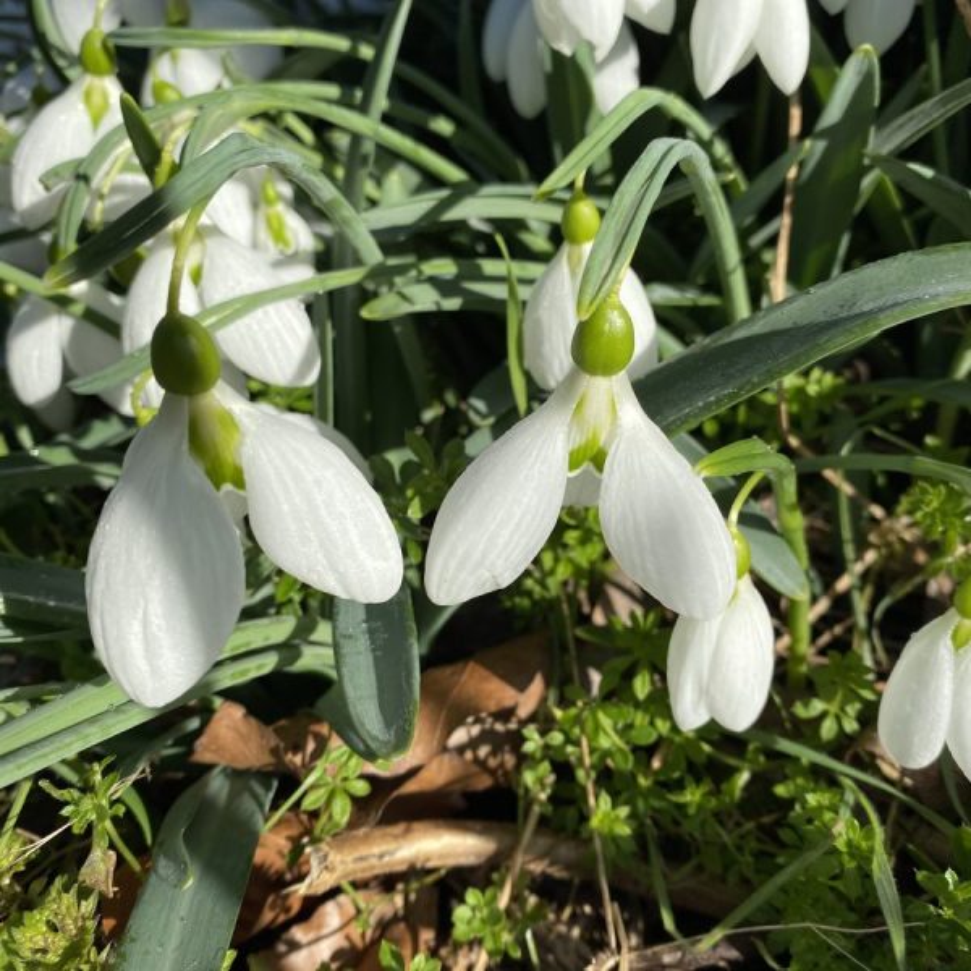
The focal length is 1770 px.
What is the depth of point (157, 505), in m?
0.167
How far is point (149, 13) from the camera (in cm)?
26.4
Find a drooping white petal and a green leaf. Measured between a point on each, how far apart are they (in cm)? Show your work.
Drooping white petal: at (164, 567), depth ≈ 16.5 cm
Green leaf: at (834, 170), depth ≈ 25.1 cm
Gap in the image plane ≈ 9.5 cm
Depth gap = 25.1 - 16.5 = 8.6 cm
Total distance = √(gap in the image plane² + depth gap²) = √(9.5² + 8.6²) = 12.8 cm
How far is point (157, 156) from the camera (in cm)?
19.5
